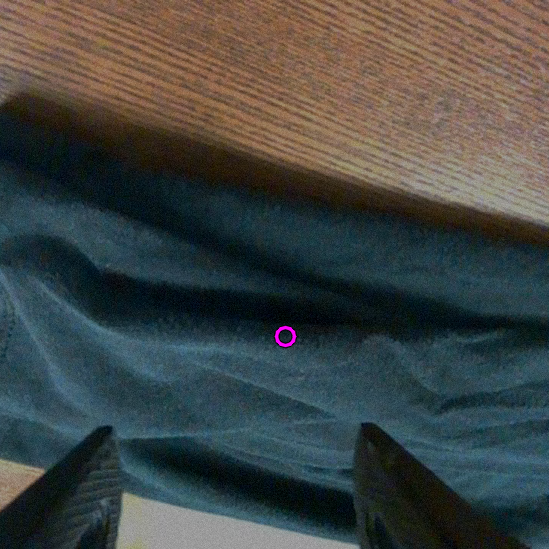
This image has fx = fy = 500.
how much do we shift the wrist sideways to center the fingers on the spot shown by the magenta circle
right 0.015 meters
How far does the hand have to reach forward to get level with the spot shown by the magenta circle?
approximately 0.064 meters
